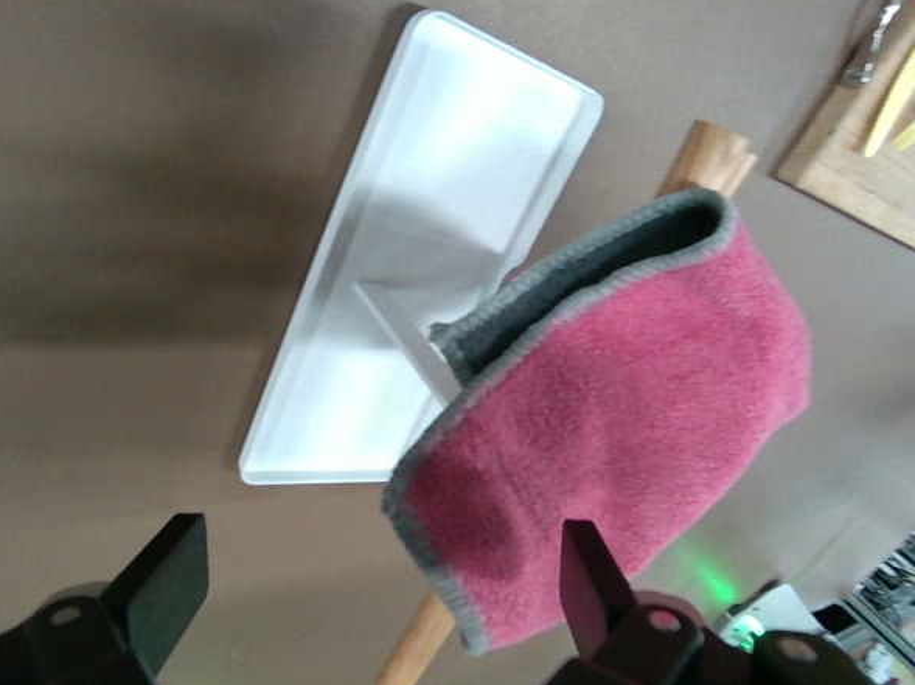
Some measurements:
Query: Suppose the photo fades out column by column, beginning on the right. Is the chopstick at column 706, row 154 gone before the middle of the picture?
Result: Yes.
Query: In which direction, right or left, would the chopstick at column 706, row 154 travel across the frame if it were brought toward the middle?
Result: Left.
